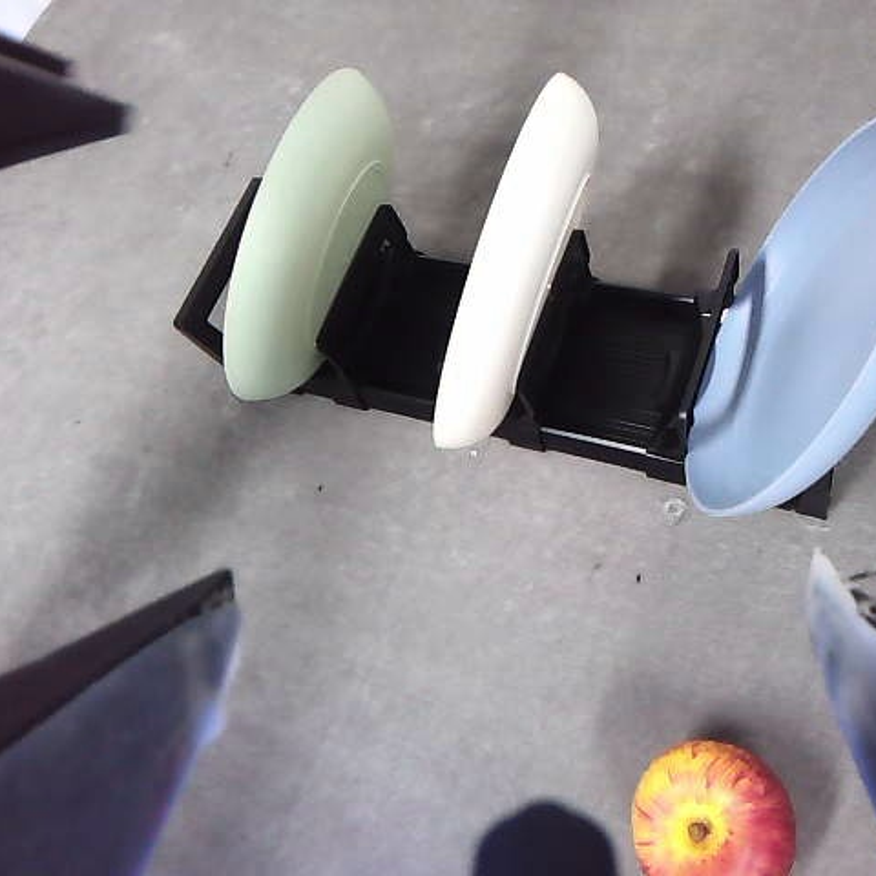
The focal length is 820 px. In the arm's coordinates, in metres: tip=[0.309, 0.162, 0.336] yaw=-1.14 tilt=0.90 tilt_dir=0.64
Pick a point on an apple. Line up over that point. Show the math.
Apple: at (714, 811)
Spot straight below the gripper: (672, 777)
Error right in the picture ≈ 0.017 m
Error up in the picture ≈ -0.013 m
Picture right, in the arm's axes = (cos(yaw), sin(yaw)) = (cos(-1.14), sin(-1.14)) = (0.418, -0.909)
Picture up, in the arm's axes = (-sin(yaw), cos(yaw)) = (0.909, 0.418)
Move = error right * picture right + error up * picture up = 0.017 * (0.418, -0.909) + (-0.013) * (0.909, 0.418) = (-0.005, -0.021) m
Goal = tip + move = (0.309, 0.162) + (-0.005, -0.021) = (0.304, 0.141) m
Length of the move = sqrt((-0.005)^2 + (-0.021)^2) = 0.022 m
Lined up already (within 0.02 m)? 0.022 >= 0.02, so no
